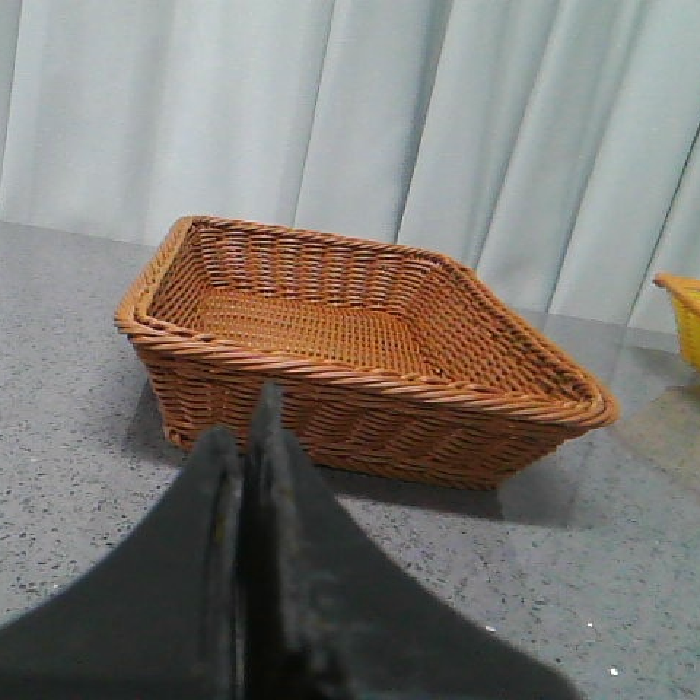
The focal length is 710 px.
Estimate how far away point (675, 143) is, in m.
0.760
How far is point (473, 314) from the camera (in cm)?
51.0
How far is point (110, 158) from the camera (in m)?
0.759
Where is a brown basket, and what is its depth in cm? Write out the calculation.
Pixel: (368, 409)
Opposite edges: (115, 320), (608, 391)
Apparent span = √((608 - 115)² + (391 - 320)²) = 498 px
True span ≈ 24.1 cm
Depth = focal length · true span / apparent span = 710 · 24.1 / 498 = 34.4 cm
